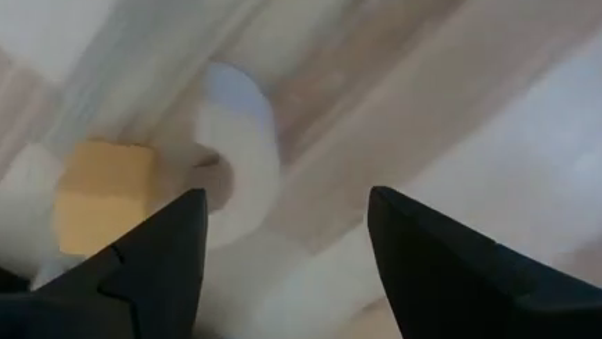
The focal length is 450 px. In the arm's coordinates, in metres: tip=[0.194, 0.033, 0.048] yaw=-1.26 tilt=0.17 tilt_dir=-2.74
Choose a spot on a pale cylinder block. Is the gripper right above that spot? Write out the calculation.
Pale cylinder block: pixel (240, 149)
Where the gripper would land: (272, 105)
Error right in the picture: about -0.011 m
Error up in the picture: about -0.008 m
Picture right, in the arm's axes = (cos(yaw), sin(yaw)) = (cos(-1.26), sin(-1.26)) = (0.306, -0.952)
Picture up, in the arm's axes = (-sin(yaw), cos(yaw)) = (0.952, 0.306)
Move = error right * picture right + error up * picture up = -0.011 * (0.306, -0.952) + (-0.008) * (0.952, 0.306) = (-0.011, 0.008) m
Goal = tip + move = (0.194, 0.033) + (-0.011, 0.008) = (0.183, 0.041) m
Distance to move = sqrt((-0.011)^2 + 0.008^2) = 0.014 m
Lined up (within 0.02 m)? 0.014 < 0.02, so yes
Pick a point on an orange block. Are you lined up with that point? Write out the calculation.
Orange block: pixel (104, 196)
Where the gripper would land: (272, 105)
Error right in the picture: about -0.057 m
Error up in the picture: about -0.024 m
Picture right, in the arm's axes = (cos(yaw), sin(yaw)) = (cos(-1.26), sin(-1.26)) = (0.306, -0.952)
Picture up, in the arm's axes = (-sin(yaw), cos(yaw)) = (0.952, 0.306)
Move = error right * picture right + error up * picture up = -0.057 * (0.306, -0.952) + (-0.024) * (0.952, 0.306) = (-0.040, 0.047) m
Goal = tip + move = (0.194, 0.033) + (-0.040, 0.047) = (0.154, 0.080) m
Distance to move = sqrt((-0.040)^2 + 0.047^2) = 0.062 m
Lined up (within 0.02 m)? 0.062 >= 0.02, so no
